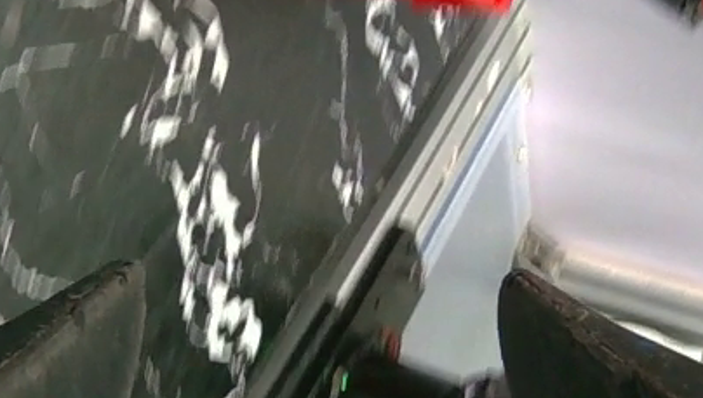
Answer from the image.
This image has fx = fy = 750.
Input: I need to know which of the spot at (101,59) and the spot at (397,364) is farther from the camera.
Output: the spot at (397,364)
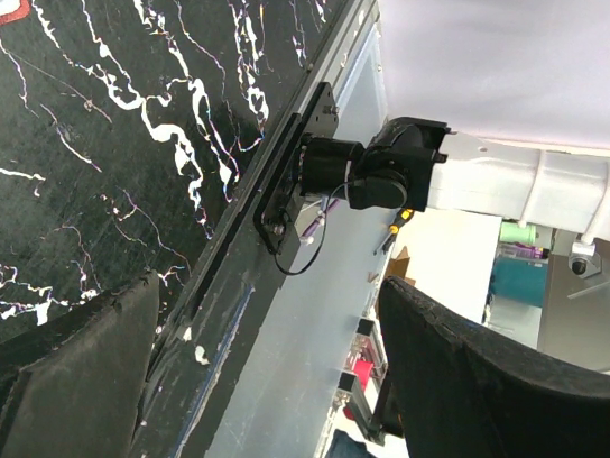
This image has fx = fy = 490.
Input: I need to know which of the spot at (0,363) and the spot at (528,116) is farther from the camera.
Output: the spot at (528,116)
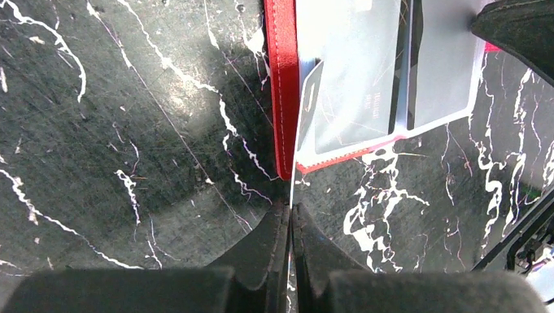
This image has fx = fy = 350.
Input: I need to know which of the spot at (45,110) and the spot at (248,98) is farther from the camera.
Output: the spot at (248,98)
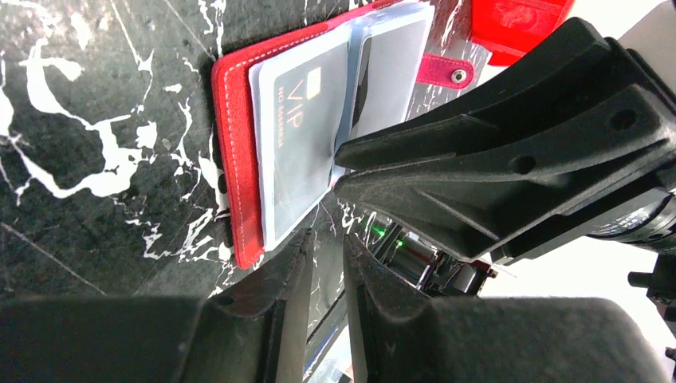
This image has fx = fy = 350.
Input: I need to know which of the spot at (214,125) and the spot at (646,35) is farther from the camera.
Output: the spot at (646,35)
